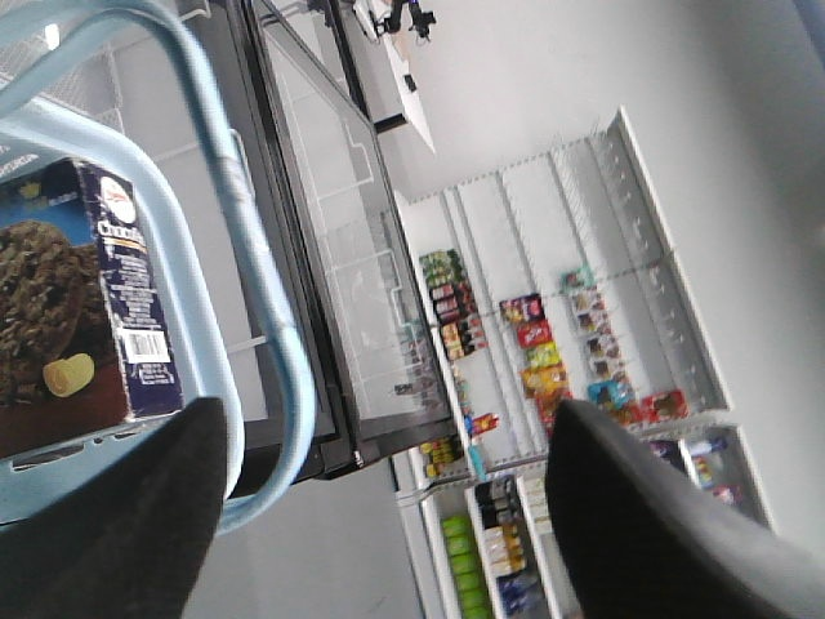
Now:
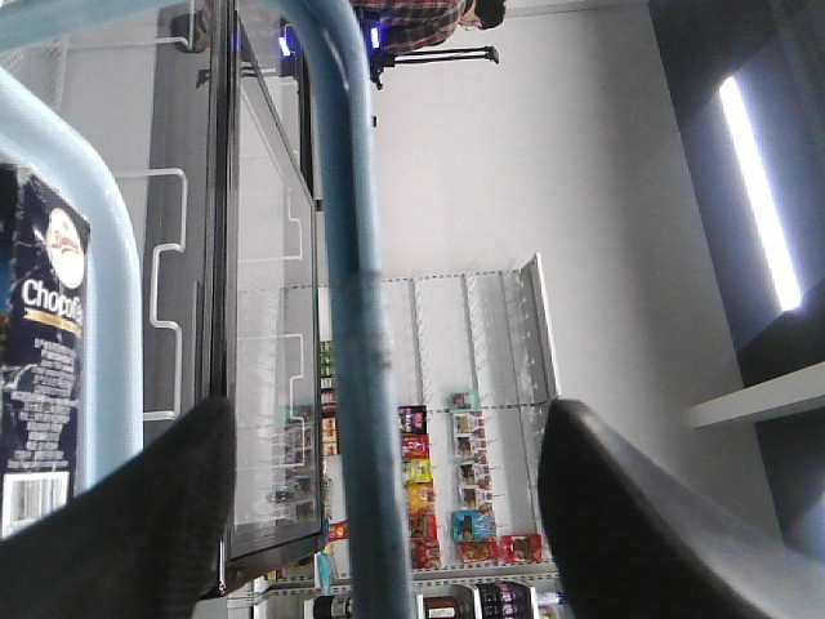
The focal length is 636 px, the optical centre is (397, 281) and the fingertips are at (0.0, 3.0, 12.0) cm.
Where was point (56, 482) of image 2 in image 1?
[156, 337]
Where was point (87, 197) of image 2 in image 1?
[126, 166]
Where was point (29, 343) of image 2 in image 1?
[112, 257]
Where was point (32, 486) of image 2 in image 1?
[141, 338]
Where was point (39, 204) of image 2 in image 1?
[92, 176]
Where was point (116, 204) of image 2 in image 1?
[148, 165]
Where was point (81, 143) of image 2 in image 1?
[113, 133]
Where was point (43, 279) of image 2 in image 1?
[108, 220]
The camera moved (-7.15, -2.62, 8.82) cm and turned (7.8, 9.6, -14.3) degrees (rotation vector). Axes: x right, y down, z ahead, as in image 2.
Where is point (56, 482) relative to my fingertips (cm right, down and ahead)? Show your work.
Same point in image 1: (156, 337)
Lens distortion: small
Corrected for the turn = (156, 337) rotated by (-7.8, -9.6, 14.3) degrees = (2, 351)
Parallax in y = 351 - 482 = -131 px
Pixels from centre = 351 - 281 = 70 px
Depth = (focal length · move down - pixels from centre · move ahead) / parallax = (636 · (-2.62) - 70 · 8.82) / (-131) = (-1666.32 - 617.4) / (-131) = -2283.72 / (-131) = 17.4 cm
Right of the camera = (x - centre x) · depth / focal length = (56 - 397) · 17.4 / 636 = -9.3 cm
Down from the camera = (y - centre y) · depth / focal length = (482 - 281) · 17.4 / 636 = 5.5 cm
Offset = (right, down, depth) - fingertips = (-9.3, 5.5, 17.4) - (0.0, 3.0, 12.0) = (-9.3, 2.5, 5.4) cm
Between the fingers? no
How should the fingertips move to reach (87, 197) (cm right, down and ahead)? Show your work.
Same point in image 1: (126, 166)
Lens distortion: small
Corrected for the turn = (126, 166) rotated by (-7.8, -9.6, 14.3) degrees = (28, 166)
Parallax in x = 28 - 87 = -59 px
Pixels from centre = 28 - 397 = -369 px
Depth = (focal length · move right - pixels from centre · move ahead) / parallax = (636 · (-7.15) - (-369) · 8.82) / (-59) = (-4547.4 - (-3254.58)) / (-59) = -1292.82 / (-59) = 21.9 cm
Right of the camera = (x - centre x) · depth / focal length = (87 - 397) · 21.9 / 636 = -10.7 cm
Down from the camera = (y - centre y) · depth / focal length = (197 - 281) · 21.9 / 636 = -2.9 cm
Offset = (right, down, depth) - fingertips = (-10.7, -2.9, 21.9) - (0.0, 3.0, 12.0) = (-10.7, -5.9, 9.9) cm
Between the fingers? no
